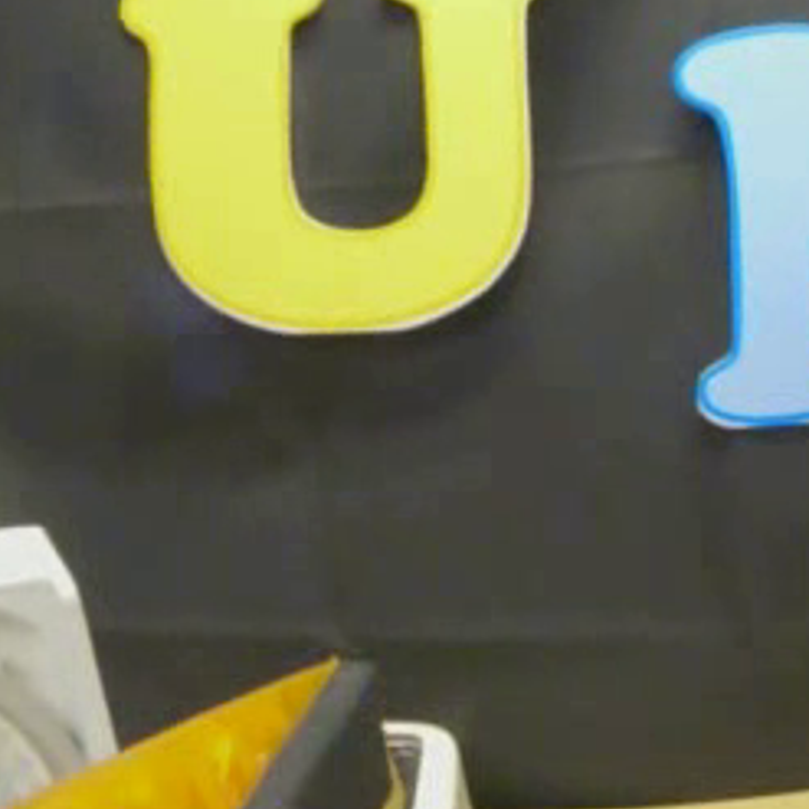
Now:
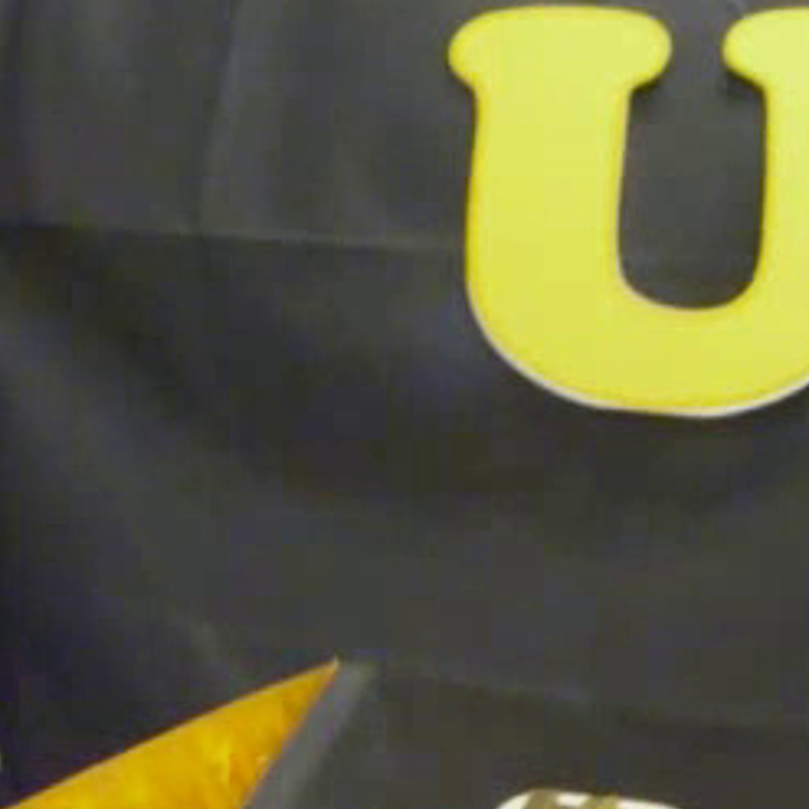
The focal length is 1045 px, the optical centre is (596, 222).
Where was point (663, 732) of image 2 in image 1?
[404, 650]
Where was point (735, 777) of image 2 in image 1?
[487, 691]
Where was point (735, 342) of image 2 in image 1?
[413, 255]
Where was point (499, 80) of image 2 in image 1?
[168, 30]
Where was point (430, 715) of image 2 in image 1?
[169, 651]
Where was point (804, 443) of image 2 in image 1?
[492, 347]
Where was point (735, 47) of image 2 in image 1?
out of view
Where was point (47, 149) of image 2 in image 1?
out of view
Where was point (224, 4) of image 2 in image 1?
out of view
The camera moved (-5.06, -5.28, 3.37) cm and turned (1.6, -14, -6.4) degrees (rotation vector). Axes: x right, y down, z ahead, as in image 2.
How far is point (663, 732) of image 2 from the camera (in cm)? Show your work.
Same point in image 1: (404, 650)
Lens distortion: too large to triangulate
Estimated depth ~ 71.7 cm
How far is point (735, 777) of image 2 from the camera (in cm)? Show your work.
Same point in image 1: (487, 691)
Lens distortion: too large to triangulate
Estimated depth ~ 70.4 cm
